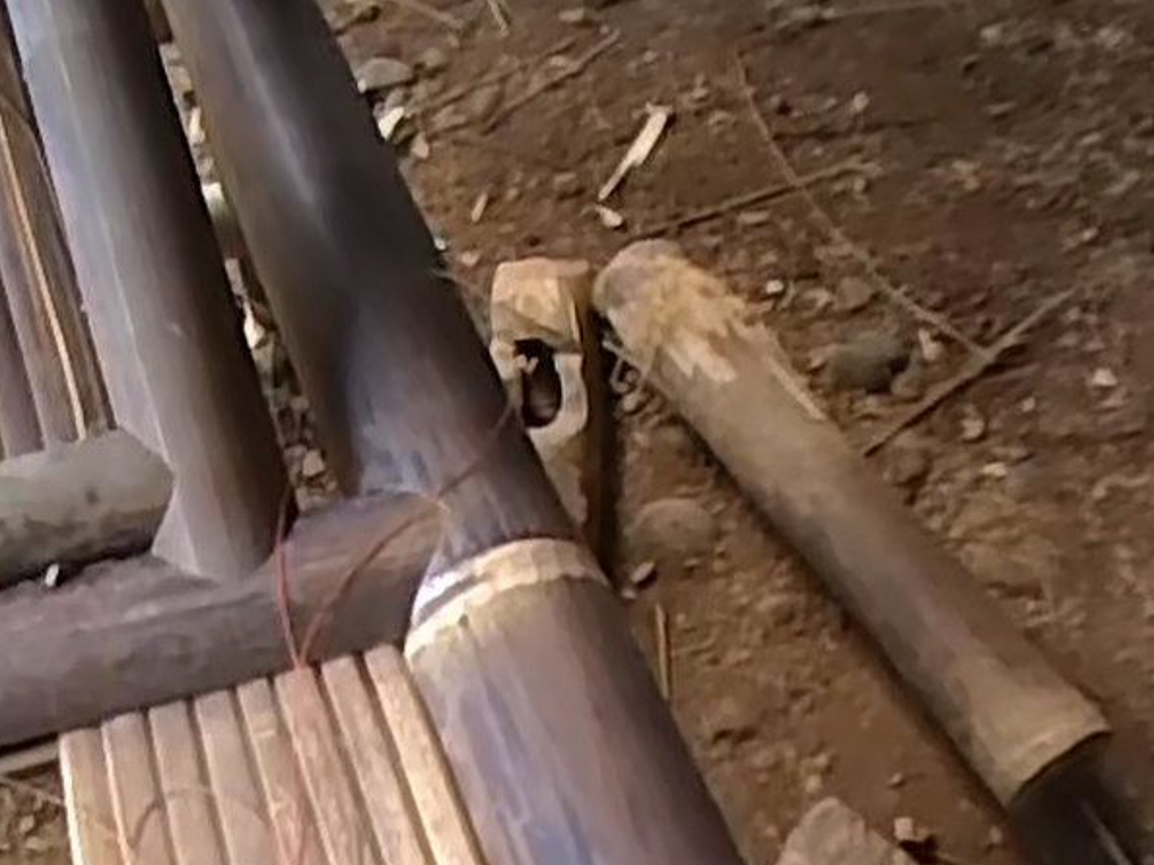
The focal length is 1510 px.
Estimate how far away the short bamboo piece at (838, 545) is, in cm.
85.0
